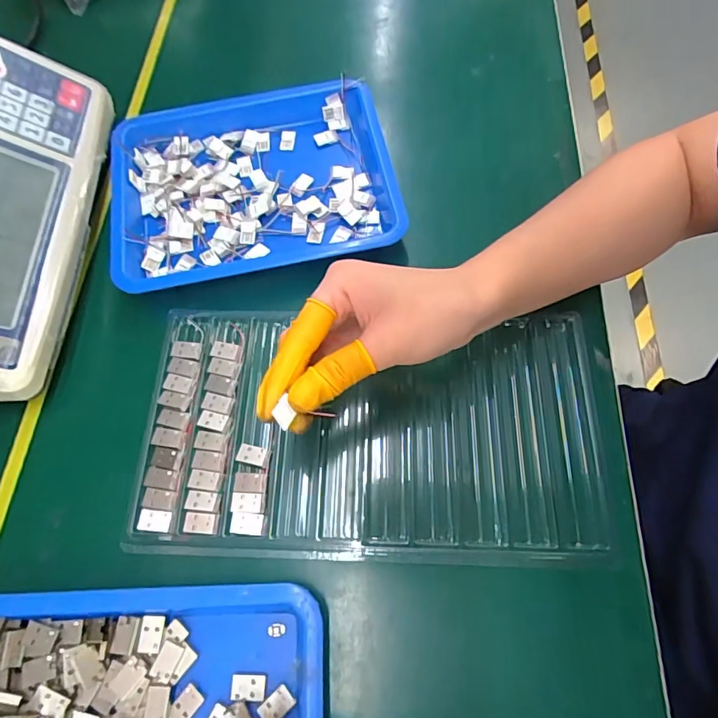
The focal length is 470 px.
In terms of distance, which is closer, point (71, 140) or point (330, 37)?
point (71, 140)

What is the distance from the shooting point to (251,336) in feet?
1.095

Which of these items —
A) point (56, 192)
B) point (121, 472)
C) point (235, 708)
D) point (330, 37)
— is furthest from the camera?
point (330, 37)

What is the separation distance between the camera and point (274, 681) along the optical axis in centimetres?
25.3

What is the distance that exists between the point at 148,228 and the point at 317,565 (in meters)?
0.284

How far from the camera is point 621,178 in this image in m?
0.305

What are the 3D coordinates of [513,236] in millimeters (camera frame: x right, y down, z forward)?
(93, -74, 283)

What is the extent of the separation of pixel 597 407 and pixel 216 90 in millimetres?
543

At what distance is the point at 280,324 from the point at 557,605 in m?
0.247

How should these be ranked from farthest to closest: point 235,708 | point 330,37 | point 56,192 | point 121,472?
point 330,37 → point 56,192 → point 121,472 → point 235,708

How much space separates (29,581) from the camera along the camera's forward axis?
0.909 ft

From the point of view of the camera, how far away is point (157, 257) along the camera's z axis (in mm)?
359

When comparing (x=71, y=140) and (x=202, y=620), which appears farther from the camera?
(x=71, y=140)

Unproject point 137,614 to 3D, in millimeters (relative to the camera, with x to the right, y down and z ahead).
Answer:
(-121, 140, 256)

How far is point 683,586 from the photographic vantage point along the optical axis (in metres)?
0.296

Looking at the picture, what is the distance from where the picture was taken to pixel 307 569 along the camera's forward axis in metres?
0.280

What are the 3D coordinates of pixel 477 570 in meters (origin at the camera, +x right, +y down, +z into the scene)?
(0.070, 0.125, 0.276)

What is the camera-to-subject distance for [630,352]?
110.1 centimetres

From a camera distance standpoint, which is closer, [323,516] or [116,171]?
[323,516]

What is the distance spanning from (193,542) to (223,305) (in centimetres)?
16.4

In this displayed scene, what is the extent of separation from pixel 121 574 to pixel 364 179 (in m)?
0.328

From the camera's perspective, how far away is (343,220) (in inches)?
14.43

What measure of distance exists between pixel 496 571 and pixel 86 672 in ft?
0.758
